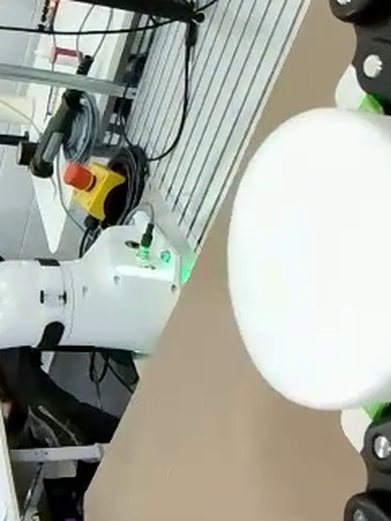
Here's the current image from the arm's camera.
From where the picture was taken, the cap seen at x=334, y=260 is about 10 cm away.
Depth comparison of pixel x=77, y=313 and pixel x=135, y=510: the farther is pixel x=77, y=313.
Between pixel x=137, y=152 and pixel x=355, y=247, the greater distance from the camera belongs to pixel x=137, y=152.
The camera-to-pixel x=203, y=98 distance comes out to 75 cm.
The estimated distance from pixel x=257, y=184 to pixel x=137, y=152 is 82 cm.
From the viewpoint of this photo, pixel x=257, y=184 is 12 cm away.
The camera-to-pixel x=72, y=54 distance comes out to 104 cm.
